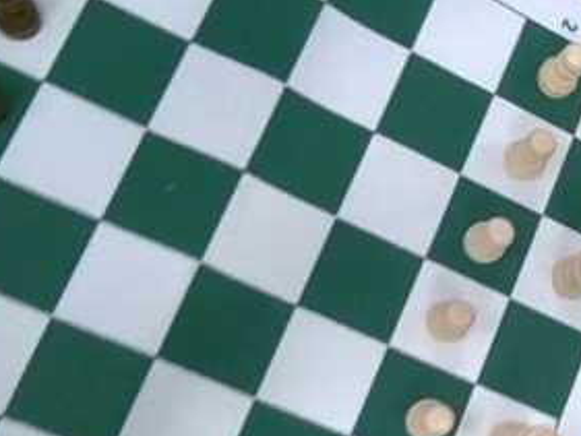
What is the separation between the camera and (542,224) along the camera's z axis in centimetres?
35.0

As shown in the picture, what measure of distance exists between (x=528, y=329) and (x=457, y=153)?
0.075 m

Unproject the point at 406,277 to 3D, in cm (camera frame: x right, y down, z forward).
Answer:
(4.4, 2.2, 34.2)

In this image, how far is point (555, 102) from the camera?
0.362 metres

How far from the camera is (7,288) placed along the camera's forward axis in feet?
1.097

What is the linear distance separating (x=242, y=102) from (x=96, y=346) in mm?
102

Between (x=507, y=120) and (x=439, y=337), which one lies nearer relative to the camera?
(x=439, y=337)

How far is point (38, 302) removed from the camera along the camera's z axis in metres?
0.333

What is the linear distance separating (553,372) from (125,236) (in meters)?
0.166

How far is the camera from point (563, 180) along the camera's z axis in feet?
1.160

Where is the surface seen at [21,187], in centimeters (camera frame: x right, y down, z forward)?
(-8.8, -0.9, 34.2)

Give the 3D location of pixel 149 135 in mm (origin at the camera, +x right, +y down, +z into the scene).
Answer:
(-47, -28, 348)

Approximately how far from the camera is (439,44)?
36.3cm

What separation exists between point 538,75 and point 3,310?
0.713 feet

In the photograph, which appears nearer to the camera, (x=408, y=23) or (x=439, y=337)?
(x=439, y=337)

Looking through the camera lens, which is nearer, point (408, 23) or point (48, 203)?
point (48, 203)

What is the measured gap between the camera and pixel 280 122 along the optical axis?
1.151ft

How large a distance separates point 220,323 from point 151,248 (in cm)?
3.5

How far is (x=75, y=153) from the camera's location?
34.6cm

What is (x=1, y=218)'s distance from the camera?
1.113ft

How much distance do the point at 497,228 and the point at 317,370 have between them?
0.278 ft
